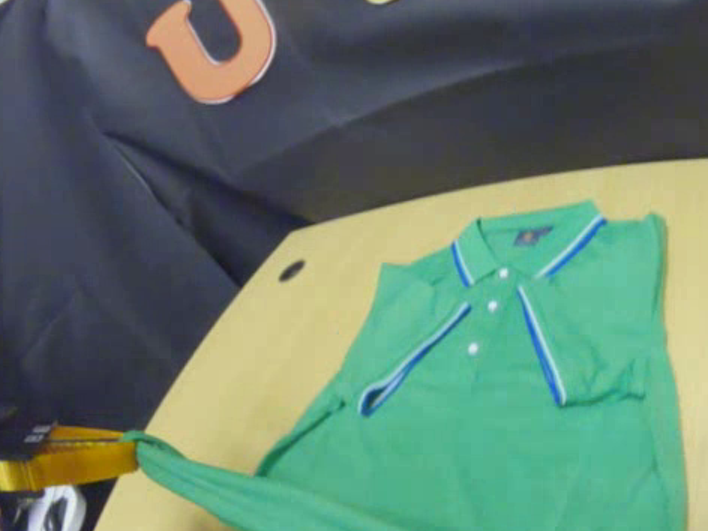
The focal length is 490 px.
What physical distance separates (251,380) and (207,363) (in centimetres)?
16.8

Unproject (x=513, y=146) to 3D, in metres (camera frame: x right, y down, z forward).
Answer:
(0.195, -0.186, 0.601)

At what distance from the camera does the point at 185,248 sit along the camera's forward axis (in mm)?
1050

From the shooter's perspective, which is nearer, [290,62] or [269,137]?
[290,62]

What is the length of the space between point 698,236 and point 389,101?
442mm

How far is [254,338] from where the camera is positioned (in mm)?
696

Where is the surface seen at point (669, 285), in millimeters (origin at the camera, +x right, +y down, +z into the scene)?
(256, 8, 338)

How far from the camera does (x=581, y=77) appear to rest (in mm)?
475

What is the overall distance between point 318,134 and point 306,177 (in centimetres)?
11.1

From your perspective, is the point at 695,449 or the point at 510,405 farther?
the point at 510,405

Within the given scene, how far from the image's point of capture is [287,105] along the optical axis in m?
0.73

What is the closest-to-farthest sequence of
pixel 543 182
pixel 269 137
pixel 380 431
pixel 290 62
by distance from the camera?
pixel 380 431 → pixel 543 182 → pixel 290 62 → pixel 269 137

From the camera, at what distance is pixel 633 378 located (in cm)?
27.5

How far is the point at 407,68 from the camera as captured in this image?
0.59 meters

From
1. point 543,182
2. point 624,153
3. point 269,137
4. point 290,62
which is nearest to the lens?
point 624,153

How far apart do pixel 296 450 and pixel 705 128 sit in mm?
588

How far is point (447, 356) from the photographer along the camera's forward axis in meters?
0.41

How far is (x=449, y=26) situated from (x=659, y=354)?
48.0 cm

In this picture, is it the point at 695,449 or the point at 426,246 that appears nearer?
the point at 695,449

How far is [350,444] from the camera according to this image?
388 mm

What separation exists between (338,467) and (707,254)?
38.6 centimetres

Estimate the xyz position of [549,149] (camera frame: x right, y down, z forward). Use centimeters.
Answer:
(23.5, -18.1, 57.7)

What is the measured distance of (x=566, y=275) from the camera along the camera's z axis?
0.42m
